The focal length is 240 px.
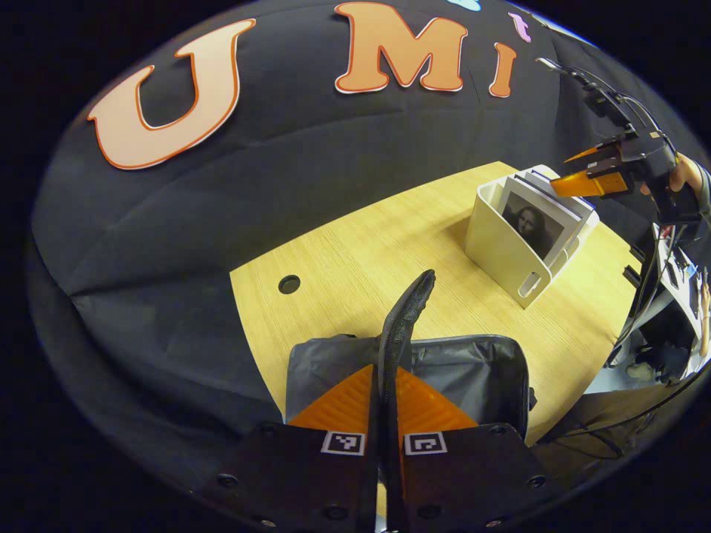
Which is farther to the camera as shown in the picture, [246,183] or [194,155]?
[246,183]

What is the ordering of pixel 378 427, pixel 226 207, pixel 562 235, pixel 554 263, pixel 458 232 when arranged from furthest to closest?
1. pixel 458 232
2. pixel 226 207
3. pixel 554 263
4. pixel 562 235
5. pixel 378 427

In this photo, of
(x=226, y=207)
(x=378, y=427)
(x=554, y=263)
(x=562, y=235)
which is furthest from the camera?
(x=226, y=207)

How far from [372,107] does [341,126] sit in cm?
9.3

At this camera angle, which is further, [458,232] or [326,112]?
[458,232]

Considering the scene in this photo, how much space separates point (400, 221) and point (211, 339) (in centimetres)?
68.7

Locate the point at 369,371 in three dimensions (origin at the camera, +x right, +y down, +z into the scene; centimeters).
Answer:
(0.7, 7.1, 12.9)

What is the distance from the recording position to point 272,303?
54.5 centimetres

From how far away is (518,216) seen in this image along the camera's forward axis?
0.40 meters

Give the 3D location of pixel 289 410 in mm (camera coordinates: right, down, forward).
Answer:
(-127, 291, 341)

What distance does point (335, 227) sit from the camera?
67.6cm

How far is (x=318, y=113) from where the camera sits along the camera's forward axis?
396 mm

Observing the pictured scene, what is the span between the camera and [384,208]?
70.8 cm

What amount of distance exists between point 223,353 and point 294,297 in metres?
0.34

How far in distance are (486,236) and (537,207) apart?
0.14 meters

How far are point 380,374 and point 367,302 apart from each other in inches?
15.58

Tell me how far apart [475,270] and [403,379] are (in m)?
0.50

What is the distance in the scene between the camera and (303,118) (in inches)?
15.39

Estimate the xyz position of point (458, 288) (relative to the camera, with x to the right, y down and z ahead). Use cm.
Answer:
(23.6, 5.7, 50.7)

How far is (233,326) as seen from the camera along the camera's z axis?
23.38 inches

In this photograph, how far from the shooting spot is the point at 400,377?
0.12 m

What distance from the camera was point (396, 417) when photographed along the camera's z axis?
81mm
